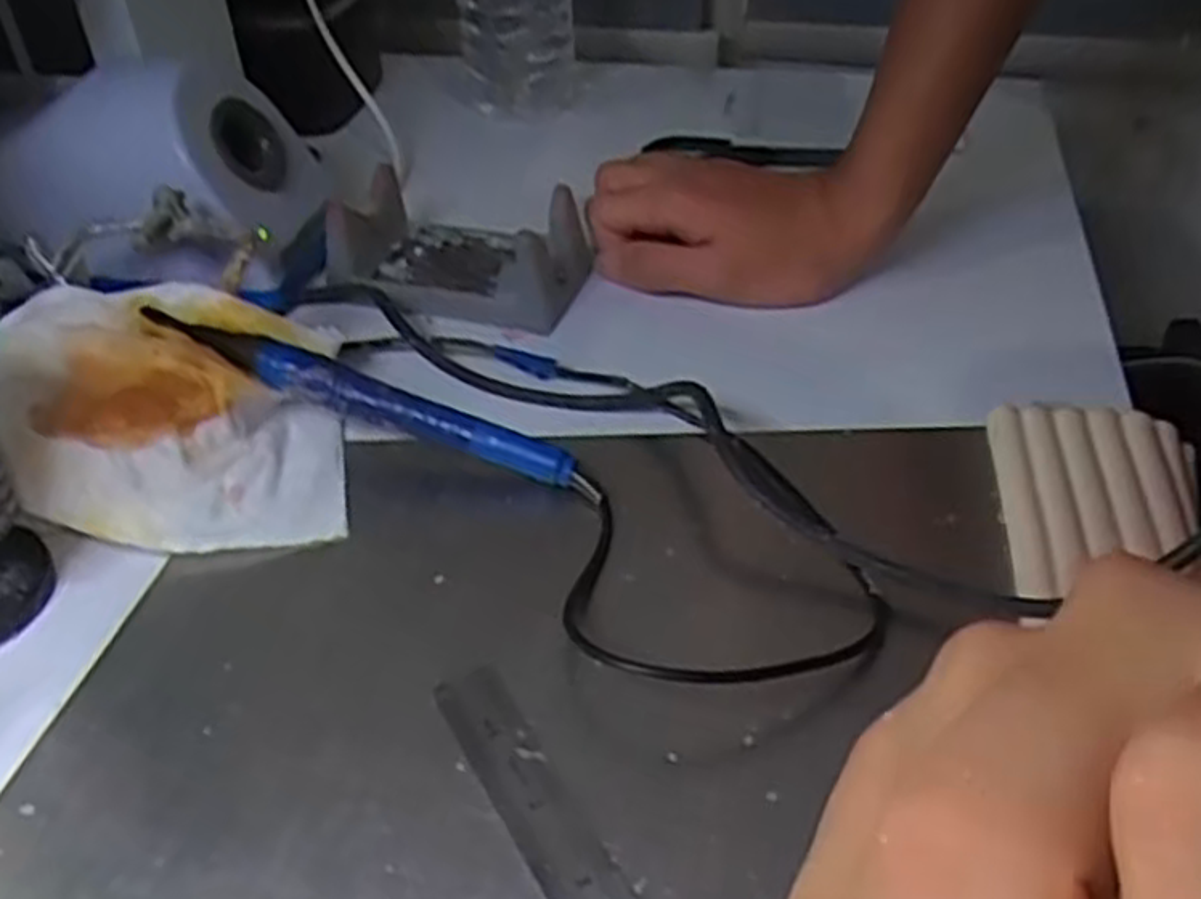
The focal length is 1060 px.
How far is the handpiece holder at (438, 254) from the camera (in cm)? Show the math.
Edge pixels: (327, 233), (592, 264)
Real span parallel to the image plane: about 12.1 cm
Span in pixels = sqrt((592 - 327)^2 + (264 - 233)^2) = 267 px
Depth = focal length * real span / span in pixels = 1060 * 12.1 / 267 = 48.0 cm
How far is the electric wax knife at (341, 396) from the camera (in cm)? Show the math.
Edge pixels: (148, 319), (577, 468)
Real span parallel to the image plane: about 16.7 cm
Span in pixels = sqrt((577 - 148)^2 + (468 - 319)^2) = 454 px
Depth = focal length * real span / span in pixels = 1060 * 16.7 / 454 = 39.0 cm
